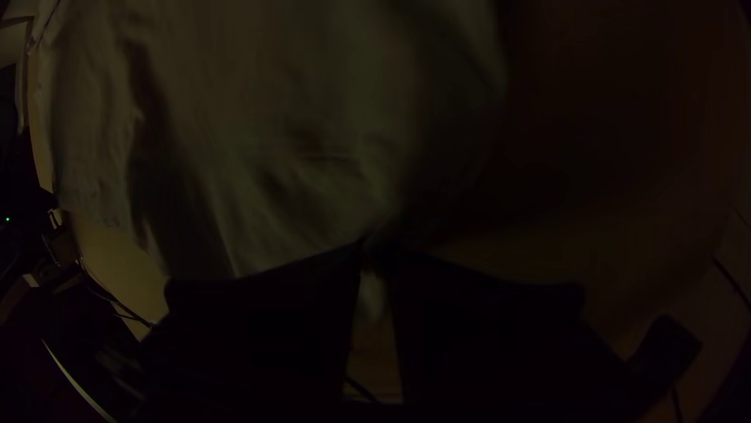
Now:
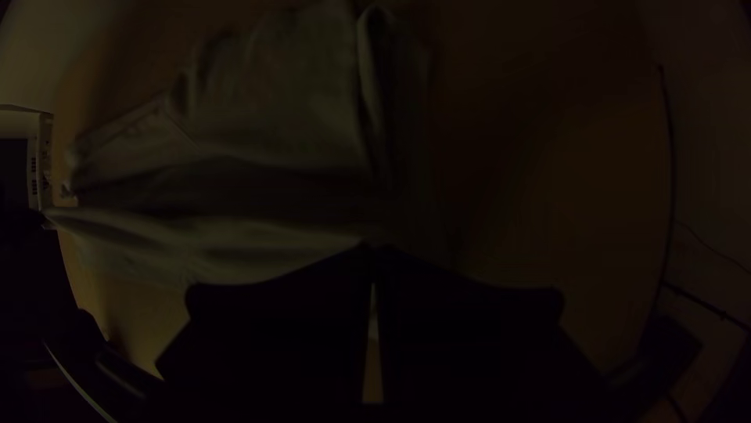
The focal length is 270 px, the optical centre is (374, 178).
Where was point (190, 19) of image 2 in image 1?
out of view
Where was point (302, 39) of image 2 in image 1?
out of view
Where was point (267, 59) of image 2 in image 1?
out of view
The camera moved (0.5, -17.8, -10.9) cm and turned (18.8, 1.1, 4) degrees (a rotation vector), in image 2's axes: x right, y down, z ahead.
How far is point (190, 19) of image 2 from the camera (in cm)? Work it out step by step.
Same point in image 1: out of view, so can't triangulate
Estimated depth ≈ 21.0 cm
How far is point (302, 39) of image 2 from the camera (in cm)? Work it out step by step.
Same point in image 1: out of view, so can't triangulate
Estimated depth ≈ 19.3 cm
